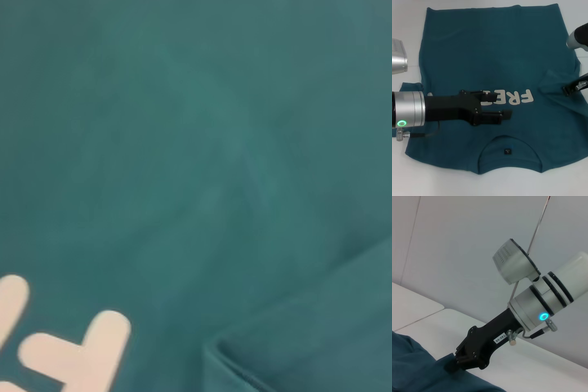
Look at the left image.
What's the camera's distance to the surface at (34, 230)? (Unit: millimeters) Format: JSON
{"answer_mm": 276}
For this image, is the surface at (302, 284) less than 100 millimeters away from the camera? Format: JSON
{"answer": false}
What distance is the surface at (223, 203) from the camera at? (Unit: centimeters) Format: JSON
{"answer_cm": 29.1}
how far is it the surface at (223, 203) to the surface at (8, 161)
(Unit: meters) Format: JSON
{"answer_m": 0.082}
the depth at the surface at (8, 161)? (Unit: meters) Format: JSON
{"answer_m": 0.290}
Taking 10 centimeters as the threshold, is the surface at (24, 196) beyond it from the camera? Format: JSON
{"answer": true}
